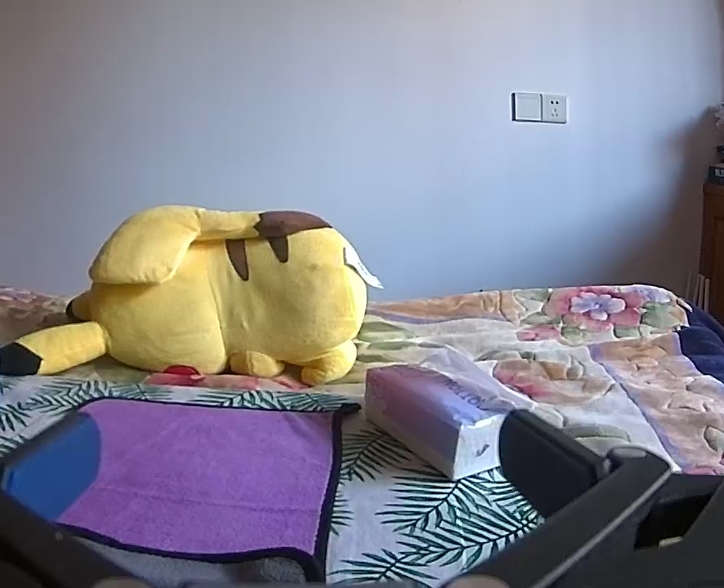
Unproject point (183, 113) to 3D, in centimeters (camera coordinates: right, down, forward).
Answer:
(-53.2, -54.4, 171.3)

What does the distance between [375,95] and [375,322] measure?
0.941 meters

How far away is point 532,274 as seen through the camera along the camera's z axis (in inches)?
70.39

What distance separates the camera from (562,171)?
1717 mm

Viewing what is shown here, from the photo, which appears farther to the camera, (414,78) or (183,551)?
(414,78)

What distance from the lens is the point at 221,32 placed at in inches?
65.13

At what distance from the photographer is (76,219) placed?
179.8 cm

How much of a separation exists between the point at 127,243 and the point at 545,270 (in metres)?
1.355

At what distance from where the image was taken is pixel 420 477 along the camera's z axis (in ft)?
1.660

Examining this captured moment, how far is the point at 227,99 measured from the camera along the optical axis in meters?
1.702

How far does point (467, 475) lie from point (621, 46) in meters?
1.604

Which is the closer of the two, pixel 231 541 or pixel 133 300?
pixel 231 541

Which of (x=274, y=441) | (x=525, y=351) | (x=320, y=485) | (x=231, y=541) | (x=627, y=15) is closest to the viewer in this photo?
(x=231, y=541)

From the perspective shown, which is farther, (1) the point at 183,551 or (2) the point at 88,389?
(2) the point at 88,389

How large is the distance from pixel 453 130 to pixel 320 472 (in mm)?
1390

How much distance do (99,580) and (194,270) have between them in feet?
2.427

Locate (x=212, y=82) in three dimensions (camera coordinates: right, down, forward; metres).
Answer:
(-0.438, -0.631, 1.691)

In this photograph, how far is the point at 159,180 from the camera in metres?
1.763

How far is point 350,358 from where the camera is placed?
803 mm

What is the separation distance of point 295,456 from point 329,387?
0.250m

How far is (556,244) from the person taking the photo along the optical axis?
1765mm

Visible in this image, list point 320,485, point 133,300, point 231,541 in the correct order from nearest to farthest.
point 231,541
point 320,485
point 133,300

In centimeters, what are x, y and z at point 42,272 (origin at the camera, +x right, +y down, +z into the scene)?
(-107.3, -6.9, 184.2)
